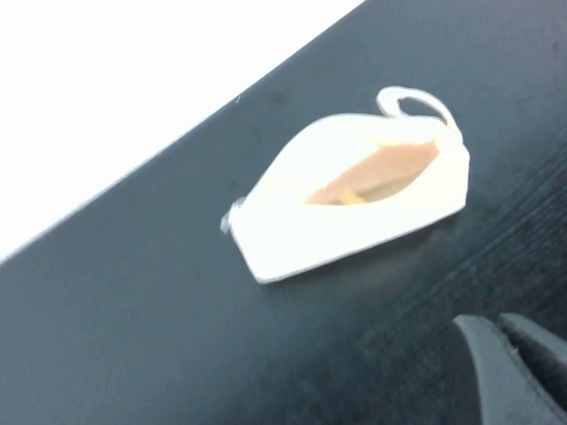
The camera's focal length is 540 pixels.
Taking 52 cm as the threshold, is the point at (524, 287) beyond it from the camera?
no
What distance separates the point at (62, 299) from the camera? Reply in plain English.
Close to 44.8 cm.
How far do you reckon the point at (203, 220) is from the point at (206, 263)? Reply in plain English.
About 4.2 cm apart.
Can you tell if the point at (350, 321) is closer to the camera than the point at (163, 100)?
yes
